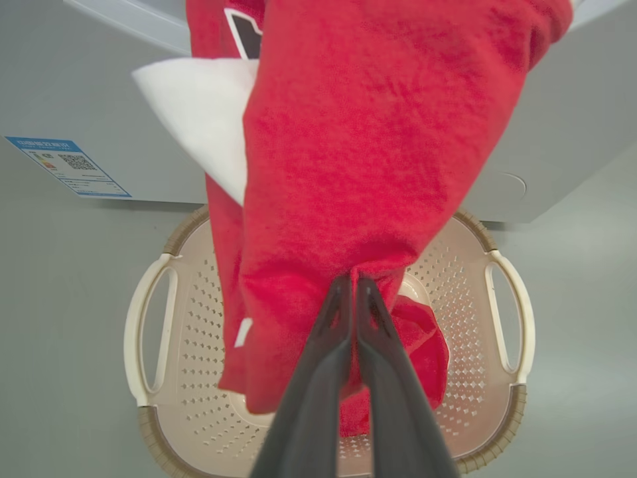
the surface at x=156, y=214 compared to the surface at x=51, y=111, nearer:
The surface at x=51, y=111.
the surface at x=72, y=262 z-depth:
40 centimetres.
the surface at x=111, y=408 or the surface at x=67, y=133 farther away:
The surface at x=111, y=408.
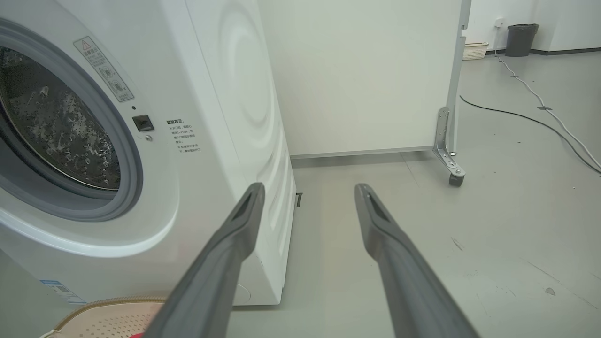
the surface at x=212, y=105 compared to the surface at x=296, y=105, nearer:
The surface at x=212, y=105.
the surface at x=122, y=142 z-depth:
30 centimetres.
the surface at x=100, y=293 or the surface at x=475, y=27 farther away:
The surface at x=475, y=27.
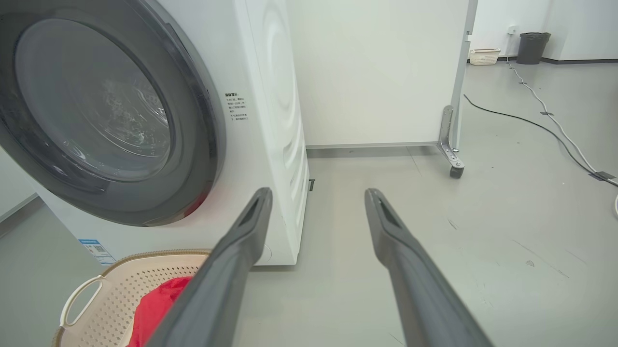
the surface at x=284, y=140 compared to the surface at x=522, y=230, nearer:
The surface at x=284, y=140.
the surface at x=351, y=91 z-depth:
88 centimetres.
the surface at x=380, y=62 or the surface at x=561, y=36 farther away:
The surface at x=561, y=36.
